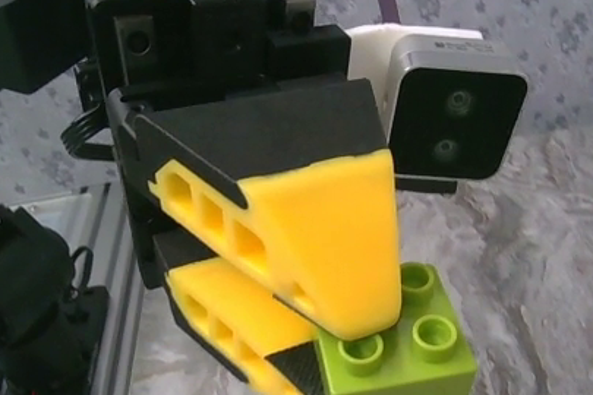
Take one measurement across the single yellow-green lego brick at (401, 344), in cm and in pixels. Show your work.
True size ≈ 3.1 cm
Opposite edges: (320, 363), (460, 332)
Size in the image = √((460 − 320)² + (363 − 332)²) = 143 px
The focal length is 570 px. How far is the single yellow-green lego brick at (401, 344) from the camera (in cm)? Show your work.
Depth = focal length × true size ÷ size in the image = 570 × 3.1 ÷ 143 = 12.4 cm
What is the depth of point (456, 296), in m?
0.510
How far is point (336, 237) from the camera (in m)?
0.118
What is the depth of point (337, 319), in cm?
11.8
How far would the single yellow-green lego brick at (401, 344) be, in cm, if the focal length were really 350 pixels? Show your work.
Depth = focal length × true size ÷ size in the image = 350 × 3.1 ÷ 143 = 7.6 cm
